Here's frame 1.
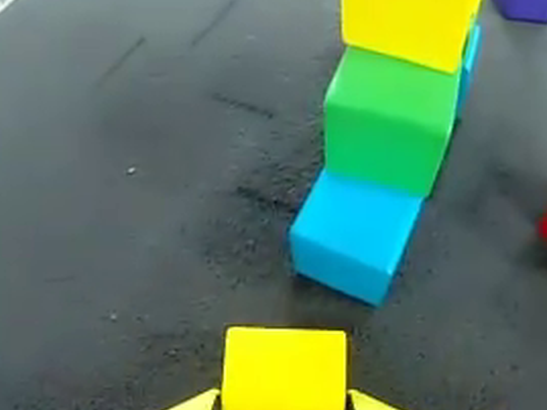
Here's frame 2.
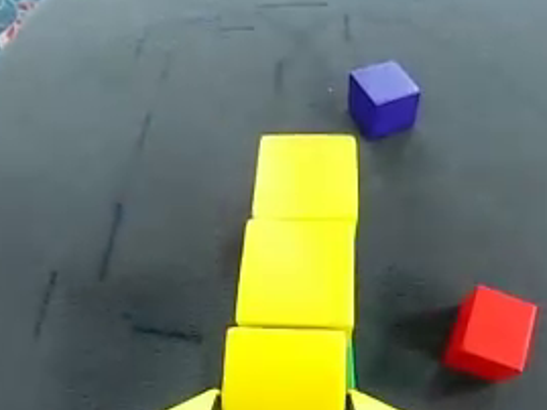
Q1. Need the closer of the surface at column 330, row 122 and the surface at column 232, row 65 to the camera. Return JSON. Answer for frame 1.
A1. {"estimate": "surface at column 330, row 122"}

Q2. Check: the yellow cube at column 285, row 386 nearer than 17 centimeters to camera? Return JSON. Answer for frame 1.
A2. {"estimate": true}

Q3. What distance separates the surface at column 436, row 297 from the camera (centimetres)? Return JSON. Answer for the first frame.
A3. {"estimate_cm": 13.1}

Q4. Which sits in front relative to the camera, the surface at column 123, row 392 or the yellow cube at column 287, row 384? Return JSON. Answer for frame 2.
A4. {"estimate": "yellow cube at column 287, row 384"}

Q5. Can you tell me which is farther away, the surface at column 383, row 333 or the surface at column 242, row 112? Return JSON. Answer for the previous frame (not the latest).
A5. {"estimate": "surface at column 242, row 112"}

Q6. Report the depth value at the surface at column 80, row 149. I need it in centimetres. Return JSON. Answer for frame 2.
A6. {"estimate_cm": 26.9}

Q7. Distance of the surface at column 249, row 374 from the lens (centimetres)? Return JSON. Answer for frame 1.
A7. {"estimate_cm": 9.8}

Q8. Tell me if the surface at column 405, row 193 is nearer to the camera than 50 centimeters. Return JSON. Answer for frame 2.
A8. {"estimate": true}

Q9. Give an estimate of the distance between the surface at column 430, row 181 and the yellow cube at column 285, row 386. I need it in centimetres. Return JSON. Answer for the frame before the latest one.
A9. {"estimate_cm": 6.5}

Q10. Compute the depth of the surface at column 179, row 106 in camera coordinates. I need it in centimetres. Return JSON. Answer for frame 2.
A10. {"estimate_cm": 27.8}

